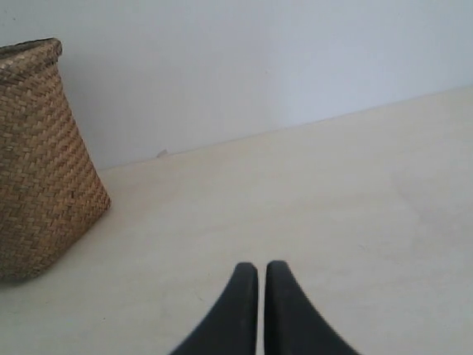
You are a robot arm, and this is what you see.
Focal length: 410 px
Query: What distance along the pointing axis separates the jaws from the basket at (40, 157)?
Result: 0.355m
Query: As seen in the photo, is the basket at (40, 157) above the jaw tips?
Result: yes
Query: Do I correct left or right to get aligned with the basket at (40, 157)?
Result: left
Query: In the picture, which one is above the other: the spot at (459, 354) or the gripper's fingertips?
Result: the gripper's fingertips
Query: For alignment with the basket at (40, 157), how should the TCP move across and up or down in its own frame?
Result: left by 0.251m and down by 0.068m
